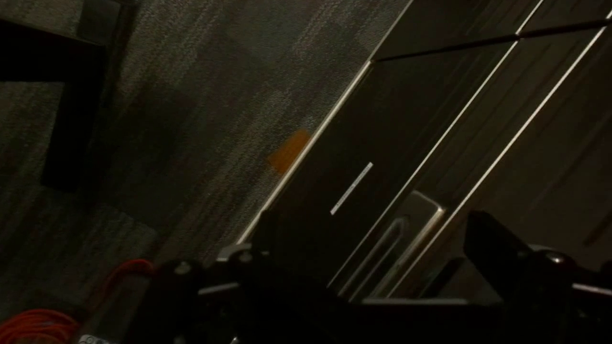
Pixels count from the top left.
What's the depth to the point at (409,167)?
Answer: approx. 392 millimetres
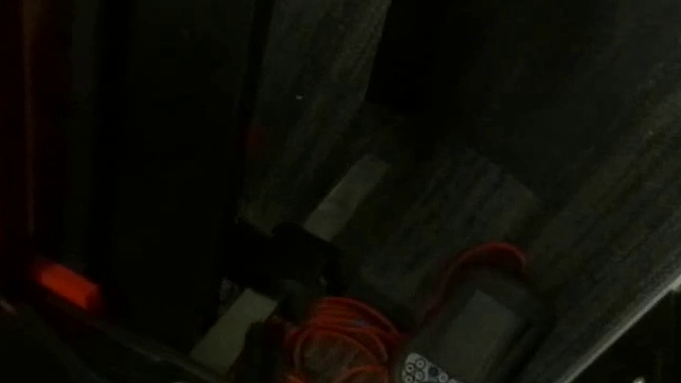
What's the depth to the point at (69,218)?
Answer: approx. 288 millimetres
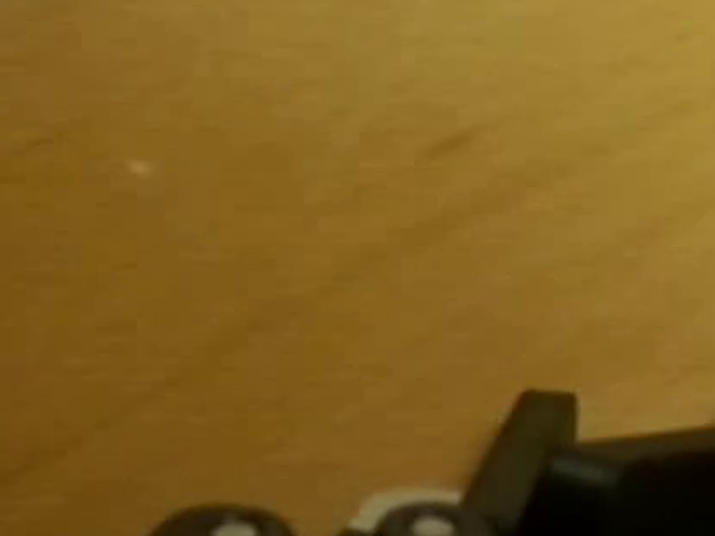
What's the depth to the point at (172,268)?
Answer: approx. 164 millimetres
